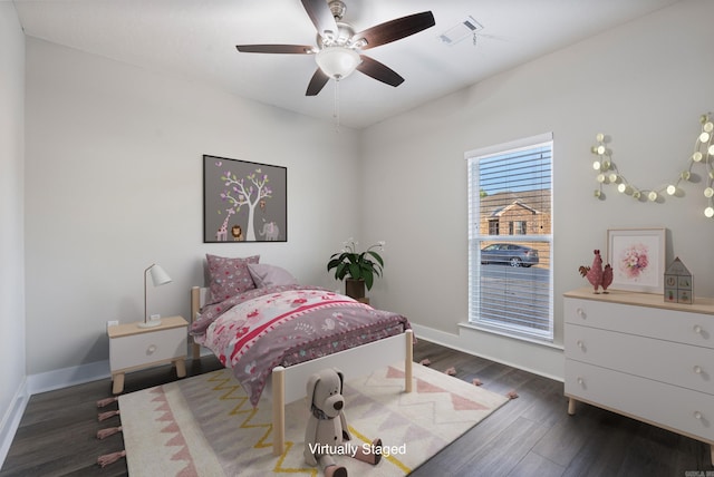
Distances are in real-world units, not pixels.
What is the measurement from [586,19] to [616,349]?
2.26 metres

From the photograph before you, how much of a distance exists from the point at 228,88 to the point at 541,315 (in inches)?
148

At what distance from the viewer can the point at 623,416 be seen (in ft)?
7.13

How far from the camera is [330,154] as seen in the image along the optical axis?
14.5 feet

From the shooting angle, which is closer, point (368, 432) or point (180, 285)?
point (368, 432)

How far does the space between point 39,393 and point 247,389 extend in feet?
6.47

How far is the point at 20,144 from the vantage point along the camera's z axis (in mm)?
2420

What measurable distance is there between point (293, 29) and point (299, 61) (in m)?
0.46

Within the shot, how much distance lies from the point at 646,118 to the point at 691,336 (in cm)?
148

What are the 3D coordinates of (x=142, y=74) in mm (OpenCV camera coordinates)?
(-1960, -1502, 3033)

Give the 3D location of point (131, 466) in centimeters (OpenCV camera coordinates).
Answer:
(-115, 116, 169)

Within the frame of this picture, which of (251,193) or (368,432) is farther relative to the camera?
(251,193)

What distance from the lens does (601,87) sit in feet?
8.29

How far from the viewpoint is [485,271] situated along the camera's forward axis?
3361 mm

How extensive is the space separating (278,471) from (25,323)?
2.36 metres

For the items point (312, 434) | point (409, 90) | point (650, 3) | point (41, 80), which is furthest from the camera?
point (409, 90)

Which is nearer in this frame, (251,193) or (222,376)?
(222,376)

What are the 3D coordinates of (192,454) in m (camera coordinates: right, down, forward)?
(-0.89, 1.16, 1.79)

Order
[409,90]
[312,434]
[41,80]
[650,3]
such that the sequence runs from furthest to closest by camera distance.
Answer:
[409,90] > [41,80] > [650,3] > [312,434]

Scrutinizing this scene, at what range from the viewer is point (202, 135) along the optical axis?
338 centimetres

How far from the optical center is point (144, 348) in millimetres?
2619

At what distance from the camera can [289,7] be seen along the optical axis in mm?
2189

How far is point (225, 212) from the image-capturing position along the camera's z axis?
3488 mm
